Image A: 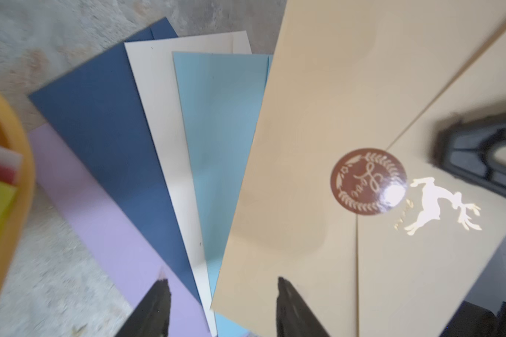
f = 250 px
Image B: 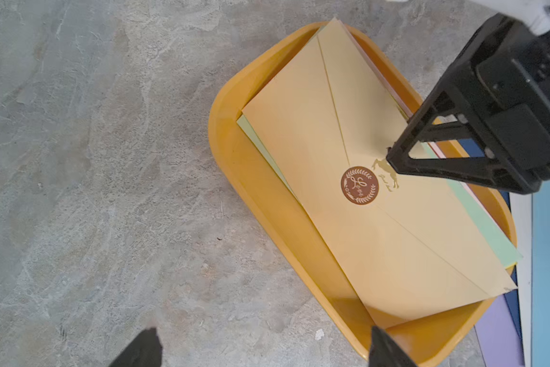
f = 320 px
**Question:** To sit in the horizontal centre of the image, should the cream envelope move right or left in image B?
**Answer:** left

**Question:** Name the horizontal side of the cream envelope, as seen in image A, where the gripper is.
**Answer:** right

